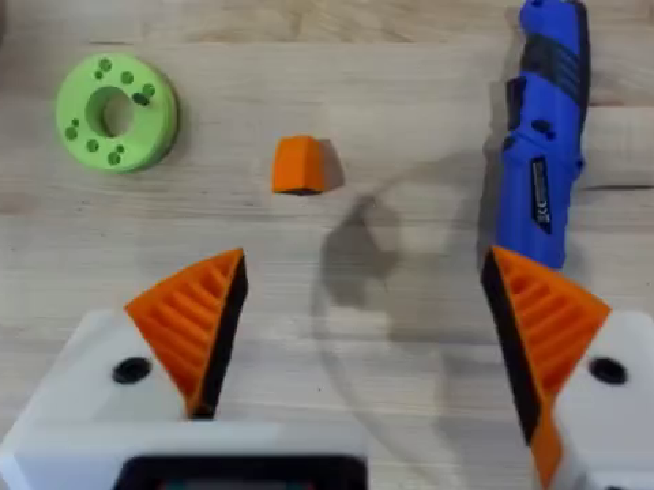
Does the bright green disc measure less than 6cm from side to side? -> no
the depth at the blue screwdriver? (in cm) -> The estimated depth of the blue screwdriver from the camera is 32.6cm.
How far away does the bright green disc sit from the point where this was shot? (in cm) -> Seen from the camera, the bright green disc lies at a depth of 38.5cm.
